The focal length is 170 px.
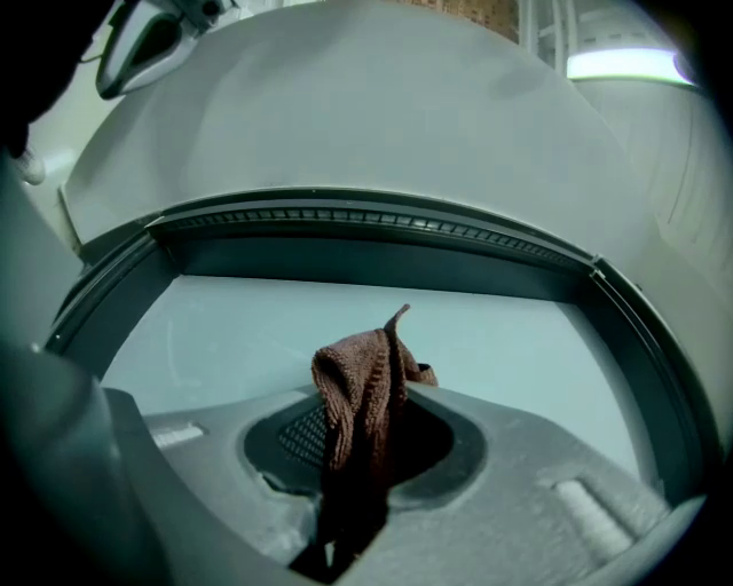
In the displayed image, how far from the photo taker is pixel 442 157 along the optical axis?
0.619 ft

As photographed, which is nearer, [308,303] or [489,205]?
[308,303]

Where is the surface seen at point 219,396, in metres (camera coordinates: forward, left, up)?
(0.094, 0.112, -0.079)

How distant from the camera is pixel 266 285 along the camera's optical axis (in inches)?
7.44

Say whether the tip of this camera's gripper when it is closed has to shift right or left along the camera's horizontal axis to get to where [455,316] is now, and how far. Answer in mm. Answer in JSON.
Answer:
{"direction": "right", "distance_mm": 104}

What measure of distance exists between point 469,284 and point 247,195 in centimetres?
32.0

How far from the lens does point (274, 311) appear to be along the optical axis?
0.16 m

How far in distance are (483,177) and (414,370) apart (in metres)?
0.28

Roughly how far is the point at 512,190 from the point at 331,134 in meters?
0.28

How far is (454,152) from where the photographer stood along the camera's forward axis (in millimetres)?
184

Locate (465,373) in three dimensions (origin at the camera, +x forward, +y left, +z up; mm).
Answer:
(129, -84, -70)

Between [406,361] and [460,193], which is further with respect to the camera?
[460,193]

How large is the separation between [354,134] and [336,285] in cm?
19.8

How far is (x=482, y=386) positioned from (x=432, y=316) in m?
0.08

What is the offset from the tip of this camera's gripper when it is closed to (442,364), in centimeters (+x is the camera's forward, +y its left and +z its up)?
(2.9, -7.1, -0.9)

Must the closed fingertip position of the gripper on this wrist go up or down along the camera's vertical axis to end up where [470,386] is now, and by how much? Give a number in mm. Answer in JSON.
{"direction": "down", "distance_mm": 25}

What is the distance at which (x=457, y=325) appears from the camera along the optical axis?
0.555 ft

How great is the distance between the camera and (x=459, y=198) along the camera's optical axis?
0.700 ft

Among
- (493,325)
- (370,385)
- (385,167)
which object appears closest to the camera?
(370,385)

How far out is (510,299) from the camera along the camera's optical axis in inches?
8.32

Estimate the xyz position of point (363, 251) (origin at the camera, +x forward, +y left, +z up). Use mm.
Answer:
(178, 4, 43)

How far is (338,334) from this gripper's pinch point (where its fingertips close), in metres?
0.05

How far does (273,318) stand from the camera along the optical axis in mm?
156

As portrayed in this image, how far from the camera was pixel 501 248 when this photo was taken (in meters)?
0.17

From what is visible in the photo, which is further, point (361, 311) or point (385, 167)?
point (385, 167)

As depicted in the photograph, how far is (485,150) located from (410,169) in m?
0.12

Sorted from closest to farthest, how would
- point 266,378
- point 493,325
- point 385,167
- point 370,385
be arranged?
1. point 370,385
2. point 266,378
3. point 493,325
4. point 385,167
